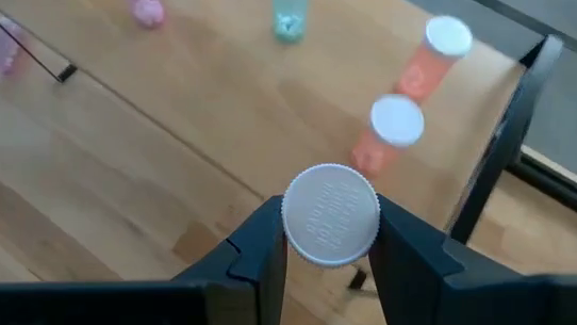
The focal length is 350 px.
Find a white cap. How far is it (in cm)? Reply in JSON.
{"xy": [330, 204], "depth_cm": 8.7}
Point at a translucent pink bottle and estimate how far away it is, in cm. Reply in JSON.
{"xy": [397, 118], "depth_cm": 16.8}
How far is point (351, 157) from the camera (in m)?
0.23
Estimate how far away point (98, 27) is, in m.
0.25
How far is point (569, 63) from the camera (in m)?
1.53
